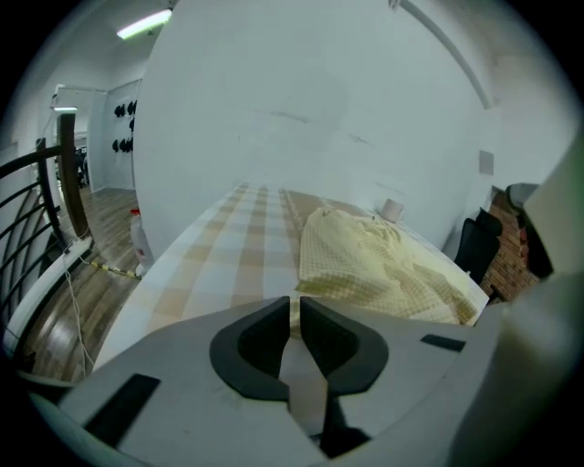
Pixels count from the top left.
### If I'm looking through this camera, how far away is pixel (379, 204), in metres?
0.642 metres

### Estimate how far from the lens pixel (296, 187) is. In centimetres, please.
55.9 centimetres

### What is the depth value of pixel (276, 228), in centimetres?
25.6 centimetres

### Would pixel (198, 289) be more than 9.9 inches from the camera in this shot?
Nope

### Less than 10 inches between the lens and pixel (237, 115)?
Nope

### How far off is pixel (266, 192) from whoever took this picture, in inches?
17.9 inches

